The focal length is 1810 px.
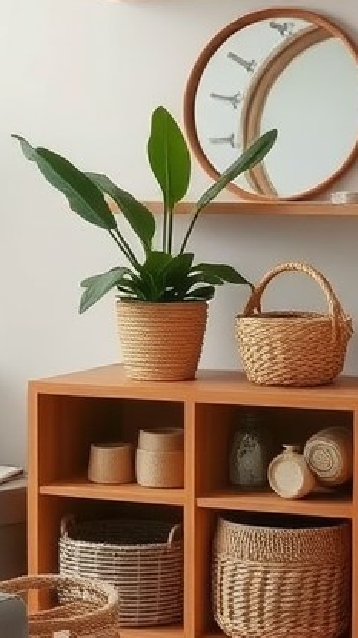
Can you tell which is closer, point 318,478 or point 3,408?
point 318,478

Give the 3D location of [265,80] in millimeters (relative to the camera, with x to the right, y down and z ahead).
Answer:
(208, -576, 4380)

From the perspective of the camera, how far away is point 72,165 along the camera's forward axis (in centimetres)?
442

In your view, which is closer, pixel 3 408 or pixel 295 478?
pixel 295 478

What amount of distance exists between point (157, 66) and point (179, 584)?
50.5 inches

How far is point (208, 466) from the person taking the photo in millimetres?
4154

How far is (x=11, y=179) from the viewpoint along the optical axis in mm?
4692

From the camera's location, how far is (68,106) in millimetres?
4624

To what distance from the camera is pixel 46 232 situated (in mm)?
4656

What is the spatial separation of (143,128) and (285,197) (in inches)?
17.1

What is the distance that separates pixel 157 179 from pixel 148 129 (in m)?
0.38

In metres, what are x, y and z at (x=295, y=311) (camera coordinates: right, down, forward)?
(0.28, -0.02, 4.34)

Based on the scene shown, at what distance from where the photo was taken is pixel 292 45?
436 cm

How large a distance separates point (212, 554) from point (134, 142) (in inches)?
42.3

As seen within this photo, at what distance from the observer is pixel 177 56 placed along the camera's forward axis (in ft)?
14.8

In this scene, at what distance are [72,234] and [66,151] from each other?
0.70 feet

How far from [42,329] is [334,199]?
0.93 meters

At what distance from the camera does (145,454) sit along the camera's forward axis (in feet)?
13.8

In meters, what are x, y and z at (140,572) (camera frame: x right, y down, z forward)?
(-0.09, 0.58, 4.18)

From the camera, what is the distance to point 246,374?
13.8 ft
